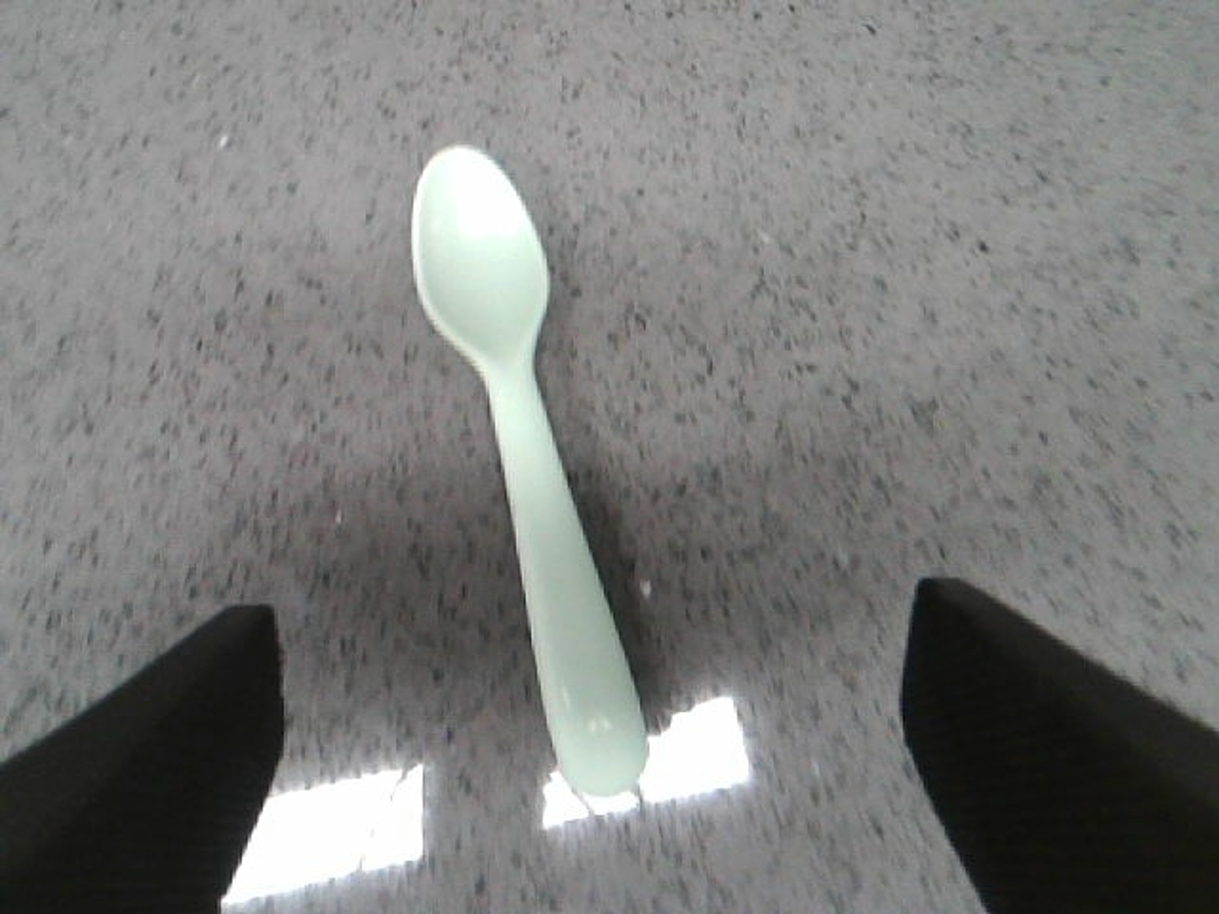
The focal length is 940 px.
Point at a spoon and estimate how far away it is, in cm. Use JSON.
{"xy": [477, 246], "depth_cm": 23.3}
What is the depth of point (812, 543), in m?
0.24
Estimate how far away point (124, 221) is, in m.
0.24
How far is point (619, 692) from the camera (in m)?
0.22
